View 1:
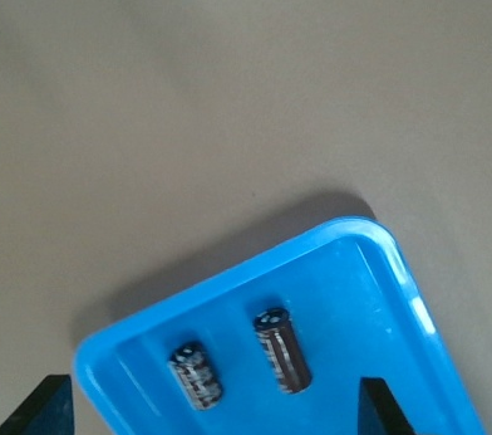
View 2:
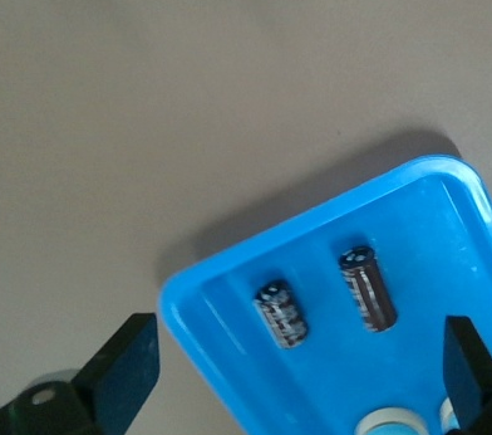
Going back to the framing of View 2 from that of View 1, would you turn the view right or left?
Left.
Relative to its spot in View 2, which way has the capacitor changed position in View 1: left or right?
Left.
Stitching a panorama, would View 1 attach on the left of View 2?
No.
